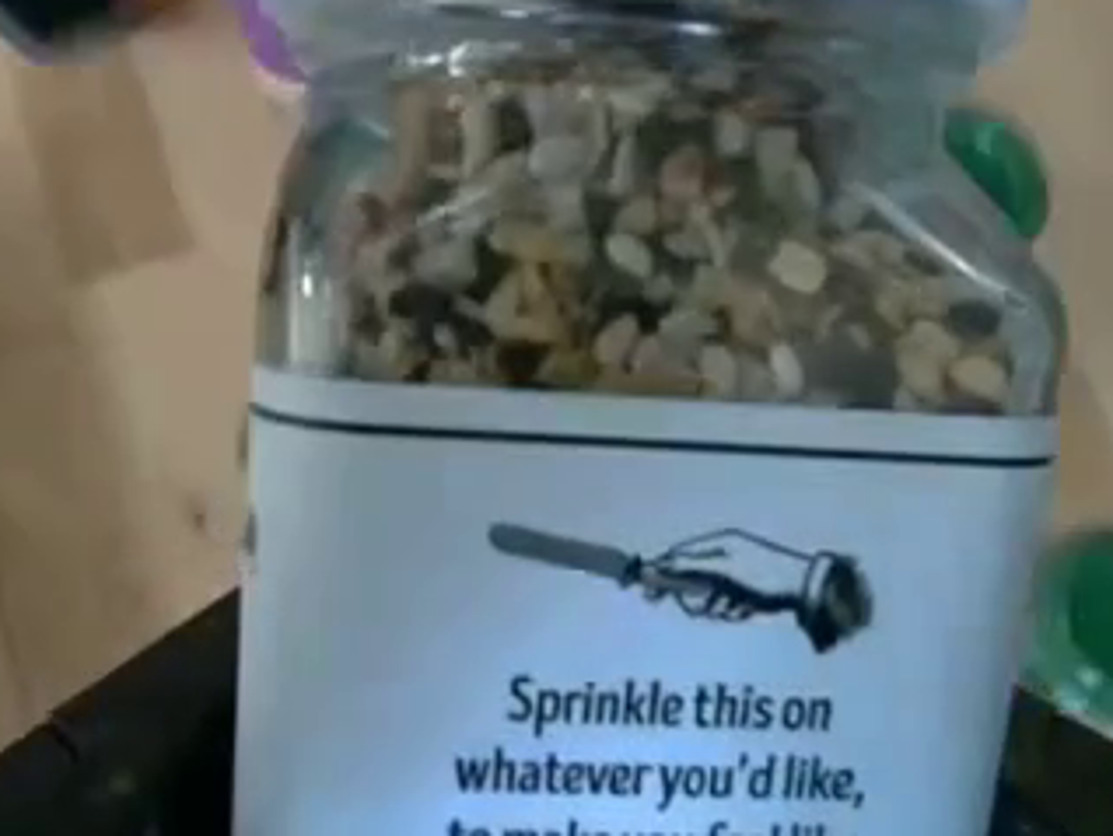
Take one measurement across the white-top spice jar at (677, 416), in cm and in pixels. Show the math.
Actual span ≈ 4.3 cm
Edge pixels: (252, 405), (1057, 427)
Span in the image = √((1057 - 252)² + (427 - 405)²) = 805 px
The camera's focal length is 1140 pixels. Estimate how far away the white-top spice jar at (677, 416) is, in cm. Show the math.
Depth = focal length · actual span / span in the image = 1140 · 4.3 / 805 = 6.1 cm
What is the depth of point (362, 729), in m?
0.059
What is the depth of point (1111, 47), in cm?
39.9
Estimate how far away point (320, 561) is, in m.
0.059
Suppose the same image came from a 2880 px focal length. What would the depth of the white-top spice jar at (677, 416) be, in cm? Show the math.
Depth = focal length · actual span / span in the image = 2880 · 4.3 / 805 = 15.4 cm
